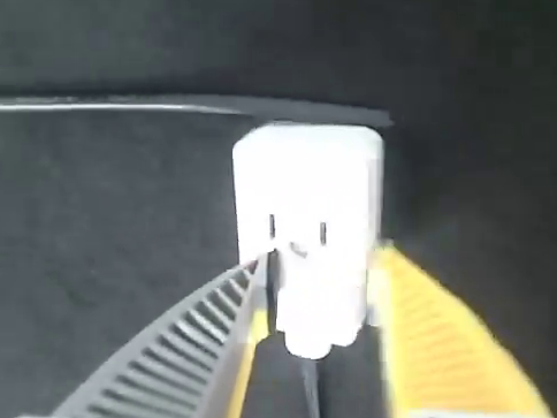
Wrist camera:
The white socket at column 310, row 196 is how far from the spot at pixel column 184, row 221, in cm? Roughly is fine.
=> 4 centimeters
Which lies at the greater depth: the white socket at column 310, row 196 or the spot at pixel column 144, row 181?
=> The spot at pixel column 144, row 181
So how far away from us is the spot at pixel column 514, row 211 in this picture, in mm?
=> 125 millimeters
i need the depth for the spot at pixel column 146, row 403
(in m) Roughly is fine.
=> 0.08 meters
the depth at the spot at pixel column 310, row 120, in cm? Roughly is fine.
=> 12 centimeters
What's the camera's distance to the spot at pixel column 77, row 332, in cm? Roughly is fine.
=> 15 centimeters
